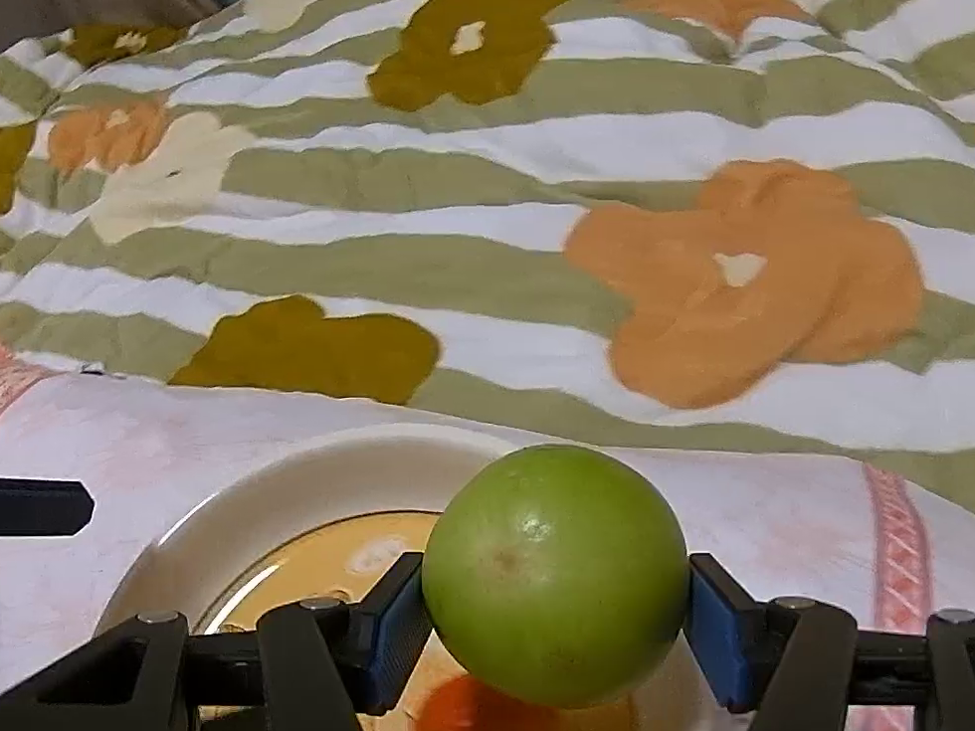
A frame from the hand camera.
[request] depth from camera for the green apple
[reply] 11.3 cm.
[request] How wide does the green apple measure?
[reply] 4.4 cm.
